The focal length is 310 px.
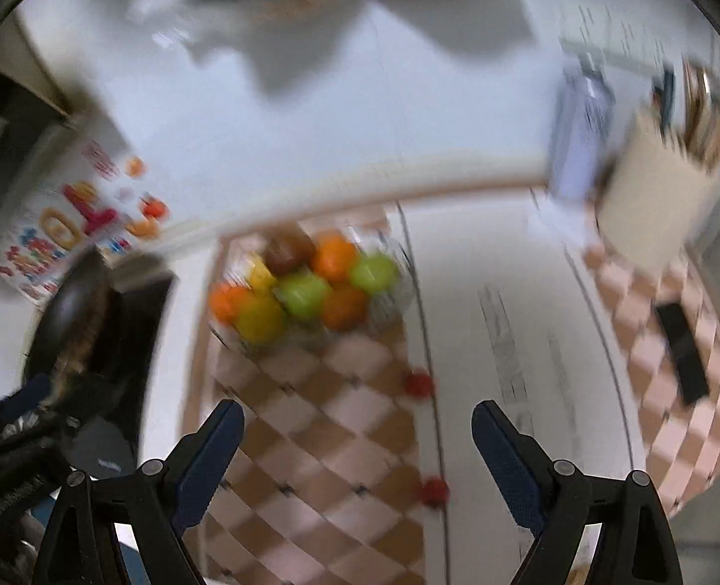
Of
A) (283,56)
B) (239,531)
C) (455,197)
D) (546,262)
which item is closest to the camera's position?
(239,531)

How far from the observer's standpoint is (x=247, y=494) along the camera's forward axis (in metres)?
0.28

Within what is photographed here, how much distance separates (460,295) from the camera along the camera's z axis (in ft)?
1.21

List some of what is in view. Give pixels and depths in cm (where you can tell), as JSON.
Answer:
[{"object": "dark phone-like slab", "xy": [683, 359]}, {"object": "white board", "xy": [508, 329], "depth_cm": 33.0}]

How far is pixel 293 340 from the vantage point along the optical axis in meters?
0.38

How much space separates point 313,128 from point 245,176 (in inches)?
5.52

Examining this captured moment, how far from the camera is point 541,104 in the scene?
1.156 ft

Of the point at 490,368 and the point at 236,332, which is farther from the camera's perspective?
the point at 236,332

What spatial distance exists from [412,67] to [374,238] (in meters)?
0.25

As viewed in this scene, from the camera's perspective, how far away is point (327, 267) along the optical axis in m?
0.37

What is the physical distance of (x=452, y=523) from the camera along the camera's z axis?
0.751 feet

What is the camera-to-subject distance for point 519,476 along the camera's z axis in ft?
0.22

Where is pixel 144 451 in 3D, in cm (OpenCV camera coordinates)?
(-32.5, 23.0, 33.2)

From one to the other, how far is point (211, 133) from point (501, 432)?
49.0 centimetres

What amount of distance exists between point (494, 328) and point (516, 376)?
0.207 ft

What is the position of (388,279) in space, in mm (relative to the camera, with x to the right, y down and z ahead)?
(32, -15, 350)

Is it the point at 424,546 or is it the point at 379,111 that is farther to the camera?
the point at 379,111

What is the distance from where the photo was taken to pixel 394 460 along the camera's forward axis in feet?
0.91
